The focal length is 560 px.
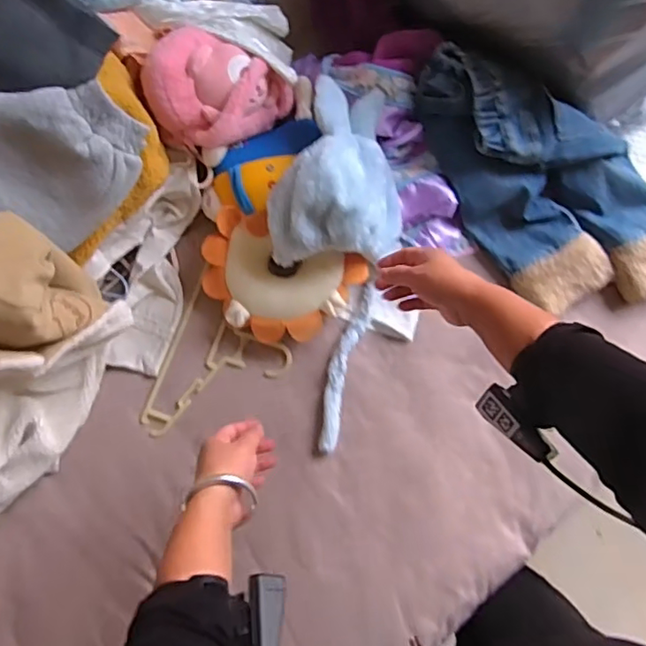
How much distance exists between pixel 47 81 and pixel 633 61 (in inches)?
28.19

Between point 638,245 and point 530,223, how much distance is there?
146mm

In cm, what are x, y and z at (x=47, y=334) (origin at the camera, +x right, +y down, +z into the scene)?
(-28.8, 0.6, 62.0)

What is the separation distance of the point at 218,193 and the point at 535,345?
1.597ft

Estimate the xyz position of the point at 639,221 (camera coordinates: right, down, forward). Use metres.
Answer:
(0.451, -0.145, 0.761)

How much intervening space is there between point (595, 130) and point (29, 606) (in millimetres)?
934

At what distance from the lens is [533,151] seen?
2.368ft

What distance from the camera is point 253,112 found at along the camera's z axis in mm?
721

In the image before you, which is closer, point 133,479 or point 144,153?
point 144,153

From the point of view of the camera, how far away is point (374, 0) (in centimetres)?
74.9

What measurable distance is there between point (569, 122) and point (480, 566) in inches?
22.77

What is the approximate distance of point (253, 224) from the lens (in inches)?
29.91

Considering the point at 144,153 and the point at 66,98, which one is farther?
the point at 144,153

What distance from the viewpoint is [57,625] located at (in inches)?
29.31

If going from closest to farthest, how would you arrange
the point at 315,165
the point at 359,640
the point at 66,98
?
the point at 66,98, the point at 315,165, the point at 359,640

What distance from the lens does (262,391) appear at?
0.785 m

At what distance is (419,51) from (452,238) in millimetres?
273

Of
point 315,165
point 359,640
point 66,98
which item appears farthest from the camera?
point 359,640

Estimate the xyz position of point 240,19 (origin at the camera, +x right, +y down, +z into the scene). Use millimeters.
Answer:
(-114, -421, 725)

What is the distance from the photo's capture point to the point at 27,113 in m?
0.571

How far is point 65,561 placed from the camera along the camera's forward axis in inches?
29.98

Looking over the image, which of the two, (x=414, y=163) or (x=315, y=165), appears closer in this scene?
(x=315, y=165)

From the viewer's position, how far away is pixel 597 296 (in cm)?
79.1
